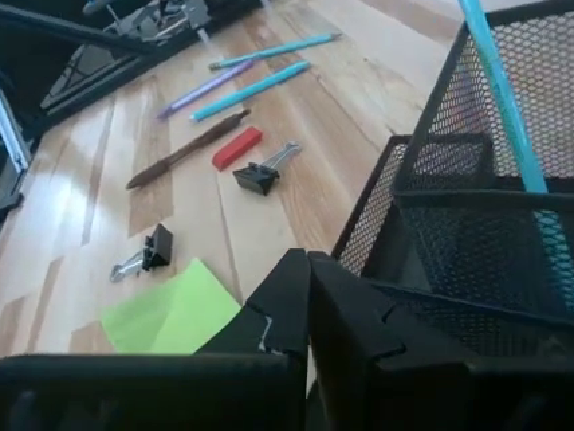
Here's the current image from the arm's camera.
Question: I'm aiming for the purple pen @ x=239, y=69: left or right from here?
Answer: left

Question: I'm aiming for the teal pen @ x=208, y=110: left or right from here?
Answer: left

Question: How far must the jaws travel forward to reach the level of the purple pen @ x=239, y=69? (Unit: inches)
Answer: 17.4 inches

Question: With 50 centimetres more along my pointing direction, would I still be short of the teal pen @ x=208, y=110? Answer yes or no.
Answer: no

